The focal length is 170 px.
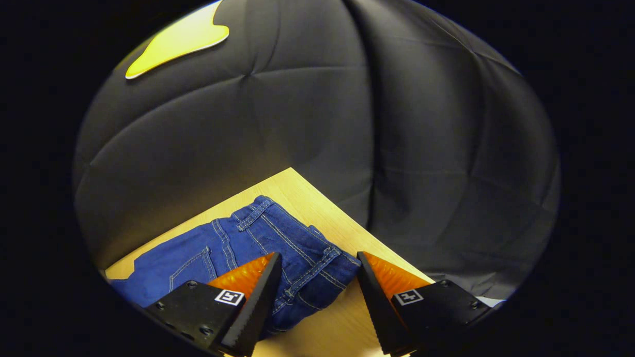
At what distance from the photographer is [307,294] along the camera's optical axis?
0.346ft

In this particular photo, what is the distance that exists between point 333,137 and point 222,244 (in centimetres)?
27.3

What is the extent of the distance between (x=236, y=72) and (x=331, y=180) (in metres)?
0.311

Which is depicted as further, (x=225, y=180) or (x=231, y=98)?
(x=225, y=180)

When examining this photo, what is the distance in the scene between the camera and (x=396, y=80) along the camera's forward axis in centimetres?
31.1

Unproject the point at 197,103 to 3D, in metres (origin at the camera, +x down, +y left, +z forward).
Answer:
(-0.102, 0.138, 0.136)

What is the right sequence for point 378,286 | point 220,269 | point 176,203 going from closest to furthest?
point 378,286
point 220,269
point 176,203

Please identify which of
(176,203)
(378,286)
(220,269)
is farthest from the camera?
(176,203)

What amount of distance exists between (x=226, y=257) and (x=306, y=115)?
0.811 feet

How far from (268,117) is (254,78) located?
6.6cm

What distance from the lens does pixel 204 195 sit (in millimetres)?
215

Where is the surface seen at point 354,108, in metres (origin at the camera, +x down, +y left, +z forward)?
(-0.159, -0.074, 0.298)

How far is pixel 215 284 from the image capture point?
0.221ft

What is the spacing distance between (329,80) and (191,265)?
35.5cm

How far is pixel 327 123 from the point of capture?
0.280 meters

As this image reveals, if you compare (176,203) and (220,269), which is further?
(176,203)

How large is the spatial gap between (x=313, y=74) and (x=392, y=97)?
0.247 metres

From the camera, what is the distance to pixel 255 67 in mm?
151

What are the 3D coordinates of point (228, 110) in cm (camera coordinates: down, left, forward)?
(-9.7, 10.9, 16.7)

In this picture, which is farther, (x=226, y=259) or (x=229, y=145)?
(x=229, y=145)

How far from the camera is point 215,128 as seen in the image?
17.1cm

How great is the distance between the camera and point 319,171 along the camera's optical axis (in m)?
0.342

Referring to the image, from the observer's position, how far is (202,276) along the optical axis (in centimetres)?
11.8
